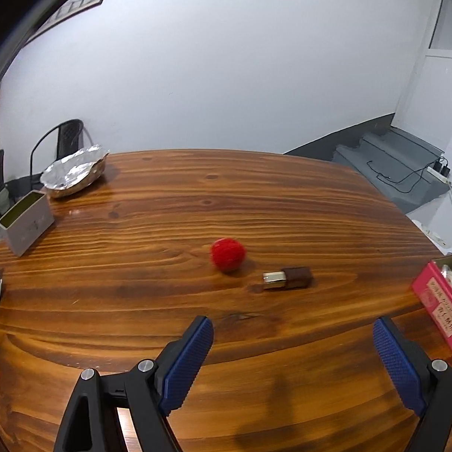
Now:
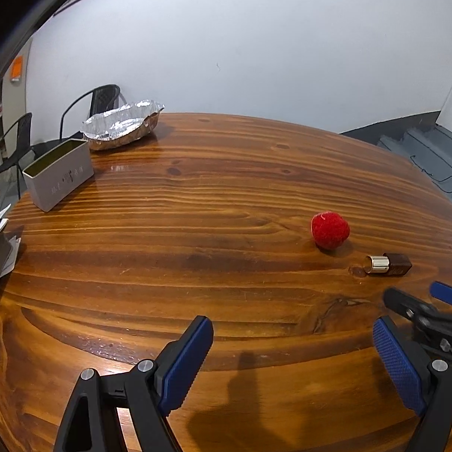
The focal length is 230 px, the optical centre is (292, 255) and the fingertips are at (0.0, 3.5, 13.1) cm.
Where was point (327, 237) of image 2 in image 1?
[220, 261]
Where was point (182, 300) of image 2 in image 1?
[111, 321]
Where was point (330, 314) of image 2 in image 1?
[222, 328]
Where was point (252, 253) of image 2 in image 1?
[164, 281]
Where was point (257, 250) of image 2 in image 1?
[169, 278]
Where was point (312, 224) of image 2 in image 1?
[210, 251]
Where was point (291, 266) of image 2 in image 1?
[193, 289]
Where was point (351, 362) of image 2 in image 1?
[238, 368]
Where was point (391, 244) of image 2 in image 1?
[301, 258]
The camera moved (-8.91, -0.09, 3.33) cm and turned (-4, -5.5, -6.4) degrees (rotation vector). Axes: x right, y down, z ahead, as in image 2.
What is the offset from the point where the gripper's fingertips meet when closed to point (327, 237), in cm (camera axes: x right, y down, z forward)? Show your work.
Match in image 1: (220, 261)
Lens distortion: small
With the camera's turn undone = (220, 261) rotated by (4, 5.5, 6.4) degrees = (244, 238)
Parallax in x = 244 - 327 = -83 px
Pixels from centre = 244 - 292 = -48 px
Depth = (focal length · move right - pixels from centre · move ahead) / parallax = (230 · (-8.91) - (-48) · 3.33) / (-83) = (-2049.3 - (-159.84)) / (-83) = -1889.46 / (-83) = 22.8 cm
Right of the camera = (x - centre x) · depth / focal length = (327 - 292) · 22.8 / 230 = 3.5 cm
Down from the camera = (y - centre y) · depth / focal length = (237 - 255) · 22.8 / 230 = -1.8 cm
Offset = (right, down, depth) - fingertips = (3.5, -1.8, 22.8) - (0.0, 3.5, 13.1) = (3.5, -5.3, 9.7) cm
Would closing now pinch that exact spot? no
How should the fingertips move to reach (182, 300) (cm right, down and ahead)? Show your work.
Match in image 1: (111, 321)
Lens distortion: too large to triangulate
Depth ≈ 16.6 cm
Right of the camera ≈ -8.8 cm
Down from the camera ≈ 3.5 cm
Offset = (right, down, depth) - fingertips = (-8.8, 3.5, 16.6) - (0.0, 3.5, 13.1) = (-8.8, 0.0, 3.5) cm
Would closing now pinch that exact spot? no
